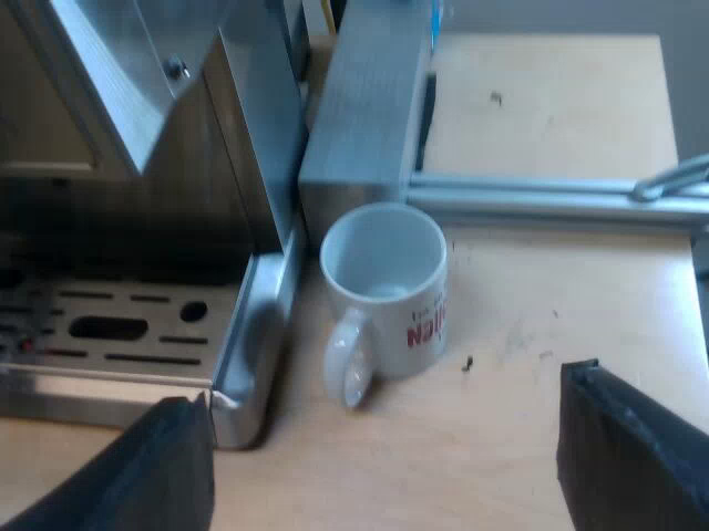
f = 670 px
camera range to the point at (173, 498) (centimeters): 9.6
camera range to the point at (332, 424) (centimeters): 46.6
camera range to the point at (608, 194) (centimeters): 53.4
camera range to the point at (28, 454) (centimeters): 47.4
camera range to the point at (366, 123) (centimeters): 53.5
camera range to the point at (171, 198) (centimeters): 46.9
